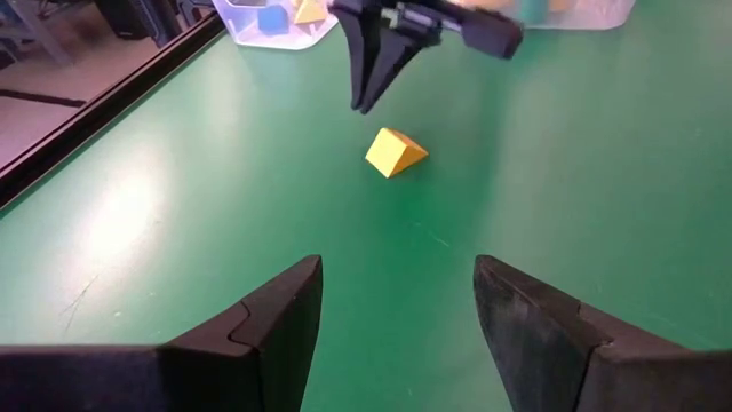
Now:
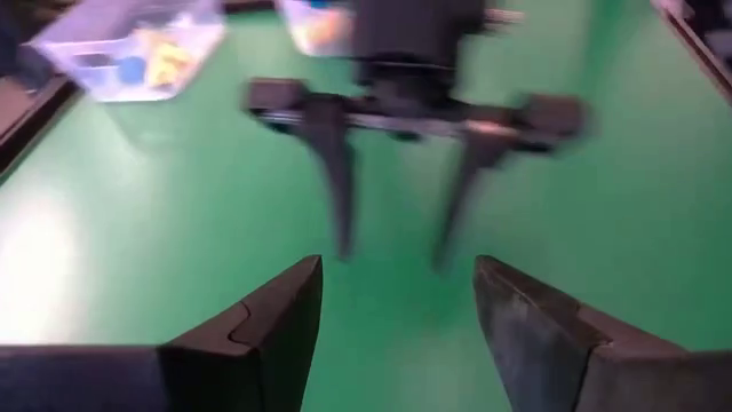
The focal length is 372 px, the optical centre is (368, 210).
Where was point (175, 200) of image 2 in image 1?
[299, 145]
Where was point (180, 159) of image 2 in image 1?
[308, 106]
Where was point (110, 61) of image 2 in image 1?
[260, 3]
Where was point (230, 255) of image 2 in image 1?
[353, 211]
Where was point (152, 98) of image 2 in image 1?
[287, 47]
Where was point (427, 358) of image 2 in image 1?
hidden
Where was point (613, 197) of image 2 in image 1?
out of view
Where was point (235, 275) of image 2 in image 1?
[356, 232]
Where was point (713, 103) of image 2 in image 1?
out of view
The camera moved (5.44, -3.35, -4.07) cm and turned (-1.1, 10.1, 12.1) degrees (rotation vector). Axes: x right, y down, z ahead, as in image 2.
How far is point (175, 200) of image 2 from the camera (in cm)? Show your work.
In image 1: (299, 145)
Lens distortion: small
Corrected for the turn = (299, 145) rotated by (1.1, -10.1, -12.1) degrees = (214, 158)
Shift in y = 158 − 200 = -42 px
Pixels from centre = 158 − 210 = -52 px
Depth = (focal length × move down − pixels from centre × move ahead) ÷ shift = (372 × (-3.35) − (-52) × (-4.07)) ÷ (-42) = (-1246.2 − 211.64) ÷ (-42) = -1457.84 ÷ (-42) = 34.7 cm
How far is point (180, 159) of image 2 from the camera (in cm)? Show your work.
In image 1: (308, 106)
Lens distortion: small
Corrected for the turn = (308, 106) rotated by (1.1, -10.1, -12.1) degrees = (215, 116)
Shift in y = 116 − 159 = -43 px
Pixels from centre = 116 − 210 = -94 px
Depth = (focal length × move down − pixels from centre × move ahead) ÷ shift = (372 × (-3.35) − (-94) × (-4.07)) ÷ (-43) = (-1246.2 − 382.58) ÷ (-43) = -1628.78 ÷ (-43) = 37.9 cm
